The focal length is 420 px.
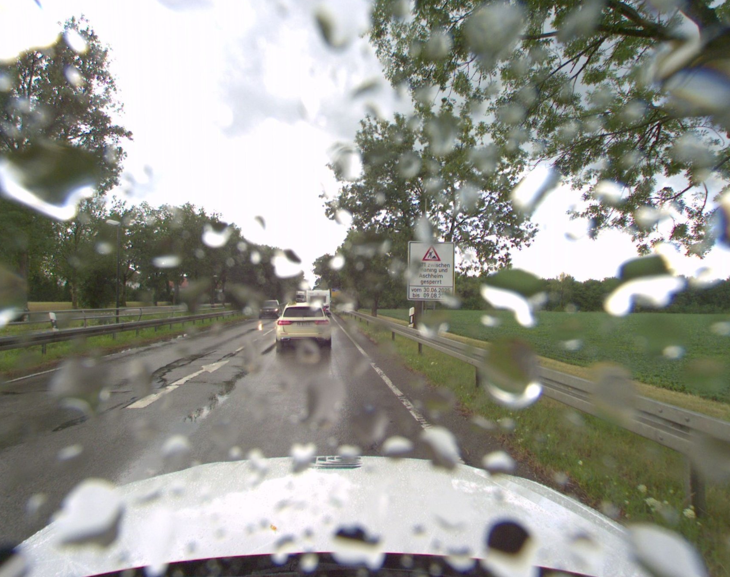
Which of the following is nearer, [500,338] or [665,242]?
[665,242]

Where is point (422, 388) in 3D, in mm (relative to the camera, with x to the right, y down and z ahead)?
(931, 1689, 7221)

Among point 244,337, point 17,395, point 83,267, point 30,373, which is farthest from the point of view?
point 83,267

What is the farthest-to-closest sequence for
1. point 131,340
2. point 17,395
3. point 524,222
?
point 524,222, point 131,340, point 17,395

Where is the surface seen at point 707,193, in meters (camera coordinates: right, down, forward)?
(7.13, -1.95, 9.72)

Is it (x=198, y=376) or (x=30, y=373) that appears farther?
(x=30, y=373)

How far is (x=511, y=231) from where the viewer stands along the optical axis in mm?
22991

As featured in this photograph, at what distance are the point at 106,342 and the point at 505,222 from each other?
788 inches

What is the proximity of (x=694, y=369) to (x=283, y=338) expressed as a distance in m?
15.6

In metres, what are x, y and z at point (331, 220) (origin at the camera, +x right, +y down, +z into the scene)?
(-2.26, -4.24, 26.50)

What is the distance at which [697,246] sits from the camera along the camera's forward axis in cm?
1004

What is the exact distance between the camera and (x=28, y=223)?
26.4m

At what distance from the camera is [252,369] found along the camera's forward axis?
9.07m

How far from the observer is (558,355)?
71.3 ft

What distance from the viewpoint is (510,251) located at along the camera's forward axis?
2610cm

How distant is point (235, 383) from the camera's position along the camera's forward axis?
24.5 ft

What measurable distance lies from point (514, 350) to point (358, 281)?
21155mm

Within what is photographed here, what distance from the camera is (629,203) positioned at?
11587mm

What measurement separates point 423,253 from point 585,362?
8.67 m

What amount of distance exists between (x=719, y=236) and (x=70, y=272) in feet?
154

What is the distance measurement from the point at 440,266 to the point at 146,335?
1280 cm

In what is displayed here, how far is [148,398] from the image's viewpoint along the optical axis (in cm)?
622

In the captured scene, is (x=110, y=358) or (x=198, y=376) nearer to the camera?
(x=198, y=376)
